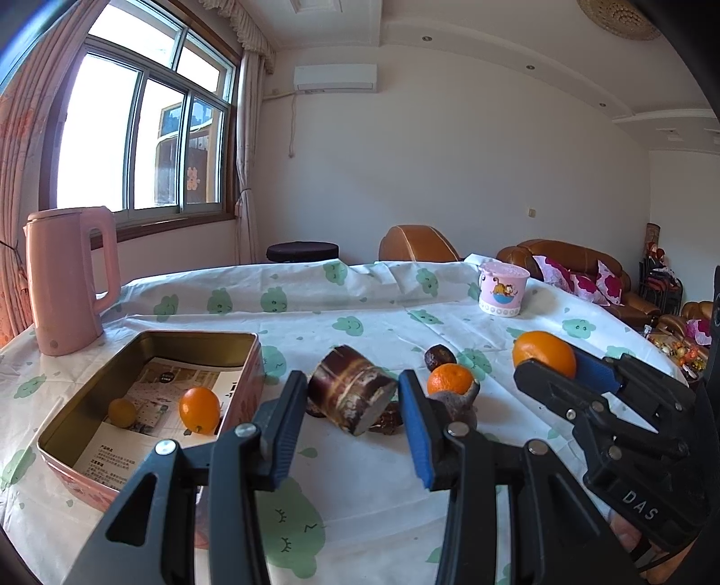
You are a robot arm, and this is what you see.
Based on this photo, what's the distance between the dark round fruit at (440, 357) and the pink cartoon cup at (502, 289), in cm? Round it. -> 25
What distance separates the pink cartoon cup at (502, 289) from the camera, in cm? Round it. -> 44
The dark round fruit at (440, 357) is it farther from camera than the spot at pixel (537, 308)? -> No
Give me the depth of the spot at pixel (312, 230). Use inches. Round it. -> 100
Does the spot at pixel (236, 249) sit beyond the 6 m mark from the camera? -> No
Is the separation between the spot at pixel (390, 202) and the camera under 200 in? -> Yes
